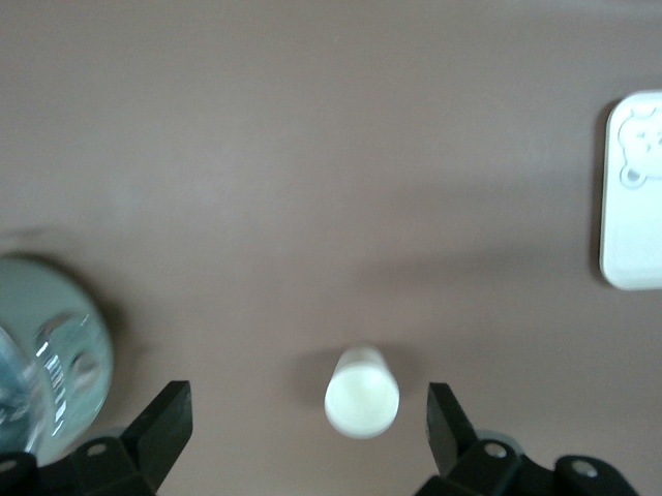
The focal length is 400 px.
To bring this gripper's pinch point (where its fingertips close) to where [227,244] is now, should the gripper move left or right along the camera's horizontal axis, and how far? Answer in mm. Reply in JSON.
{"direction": "left", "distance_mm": 118}

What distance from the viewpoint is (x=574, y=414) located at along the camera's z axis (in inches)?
19.92

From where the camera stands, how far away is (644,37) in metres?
0.439

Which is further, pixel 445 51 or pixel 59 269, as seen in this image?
pixel 59 269

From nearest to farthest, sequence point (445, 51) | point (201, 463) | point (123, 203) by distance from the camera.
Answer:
point (445, 51), point (123, 203), point (201, 463)

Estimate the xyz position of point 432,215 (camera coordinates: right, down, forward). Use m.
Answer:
(0.116, -0.043, 0.471)

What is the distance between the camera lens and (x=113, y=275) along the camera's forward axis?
485mm

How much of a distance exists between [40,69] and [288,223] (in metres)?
0.328

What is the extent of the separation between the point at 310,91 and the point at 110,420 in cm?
48.2

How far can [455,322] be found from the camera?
19.29 inches

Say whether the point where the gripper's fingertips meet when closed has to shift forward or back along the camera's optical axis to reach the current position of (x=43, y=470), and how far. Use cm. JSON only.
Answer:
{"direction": "back", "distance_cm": 6.0}

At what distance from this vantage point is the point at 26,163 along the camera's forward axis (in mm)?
466

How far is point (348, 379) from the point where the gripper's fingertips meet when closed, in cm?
26.6

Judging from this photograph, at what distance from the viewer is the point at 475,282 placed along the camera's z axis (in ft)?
1.582

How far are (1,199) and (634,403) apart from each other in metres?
0.816

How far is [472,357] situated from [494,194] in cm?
20.0

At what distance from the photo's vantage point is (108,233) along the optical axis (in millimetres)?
477

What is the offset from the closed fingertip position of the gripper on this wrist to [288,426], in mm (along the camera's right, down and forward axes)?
(-49, 161, 349)

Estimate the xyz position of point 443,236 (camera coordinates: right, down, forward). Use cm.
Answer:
(12.9, -1.9, 47.4)

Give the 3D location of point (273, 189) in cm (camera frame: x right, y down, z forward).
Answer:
(-7.1, -7.3, 46.8)

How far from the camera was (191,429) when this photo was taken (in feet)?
0.501

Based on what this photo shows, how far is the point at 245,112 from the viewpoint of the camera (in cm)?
45.5

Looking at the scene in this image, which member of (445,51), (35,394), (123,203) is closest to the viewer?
(35,394)

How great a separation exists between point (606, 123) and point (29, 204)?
679 millimetres

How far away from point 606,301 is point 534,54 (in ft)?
0.996

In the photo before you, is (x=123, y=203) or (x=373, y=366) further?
(x=123, y=203)
